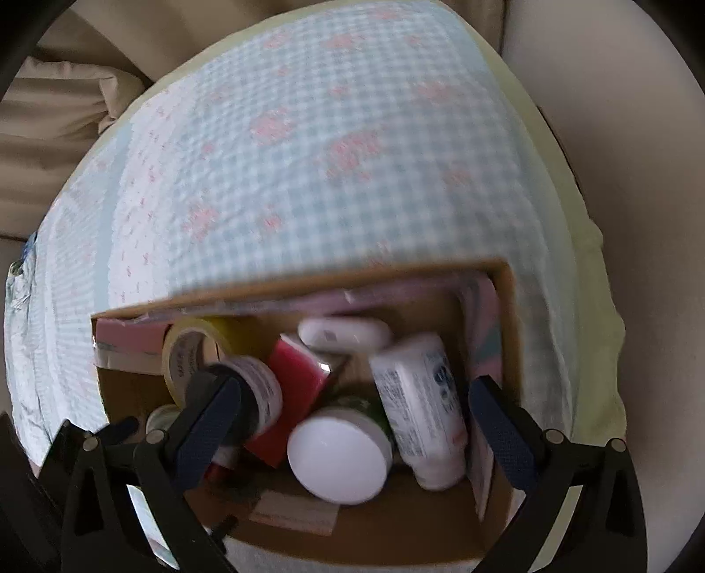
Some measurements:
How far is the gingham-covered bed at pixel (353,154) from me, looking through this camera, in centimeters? Somewhere near 20.6 cm.
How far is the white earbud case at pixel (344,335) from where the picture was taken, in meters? 0.167 m or so.
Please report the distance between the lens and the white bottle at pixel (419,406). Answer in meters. I'd say 0.145 m.
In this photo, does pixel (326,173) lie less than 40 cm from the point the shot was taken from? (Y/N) Y
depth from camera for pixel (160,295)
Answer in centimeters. 25.2 cm, roughly.
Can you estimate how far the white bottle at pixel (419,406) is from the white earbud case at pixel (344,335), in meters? My estimate is 0.063 m.
